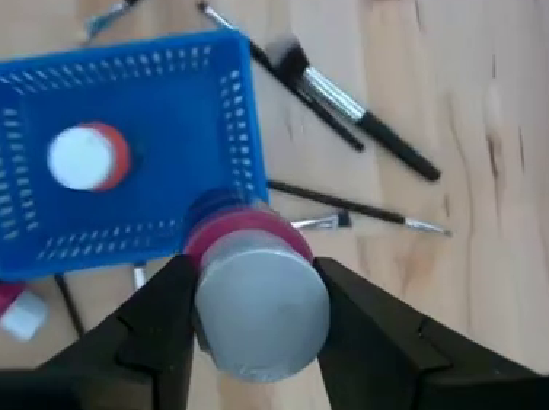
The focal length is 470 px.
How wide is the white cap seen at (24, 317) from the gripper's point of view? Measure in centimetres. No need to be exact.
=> The width of the white cap seen at (24, 317) is 2cm.
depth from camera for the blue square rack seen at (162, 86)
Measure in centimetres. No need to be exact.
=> The estimated depth of the blue square rack seen at (162, 86) from the camera is 30cm.
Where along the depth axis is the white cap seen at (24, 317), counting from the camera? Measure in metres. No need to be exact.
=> The white cap seen at (24, 317) is at a depth of 0.29m.
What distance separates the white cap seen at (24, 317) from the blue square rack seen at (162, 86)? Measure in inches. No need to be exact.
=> Going straight from the white cap seen at (24, 317) to the blue square rack seen at (162, 86) covers 7in.
